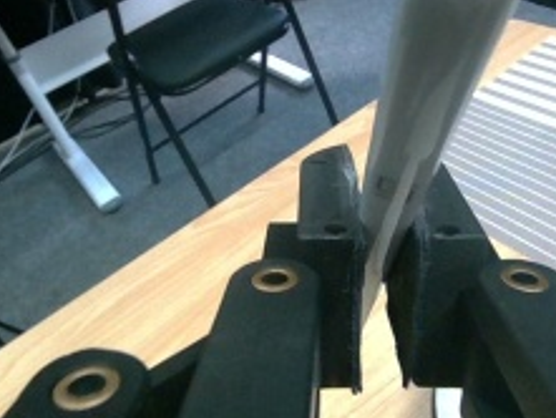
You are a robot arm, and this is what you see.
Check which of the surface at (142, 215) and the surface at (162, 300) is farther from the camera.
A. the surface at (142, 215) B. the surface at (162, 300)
A
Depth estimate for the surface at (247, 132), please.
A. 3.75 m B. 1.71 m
B
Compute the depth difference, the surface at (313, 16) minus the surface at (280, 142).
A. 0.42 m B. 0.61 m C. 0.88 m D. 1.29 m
B
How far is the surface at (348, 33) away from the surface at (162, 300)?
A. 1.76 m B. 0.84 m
A
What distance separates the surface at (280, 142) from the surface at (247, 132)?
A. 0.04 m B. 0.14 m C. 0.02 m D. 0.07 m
B
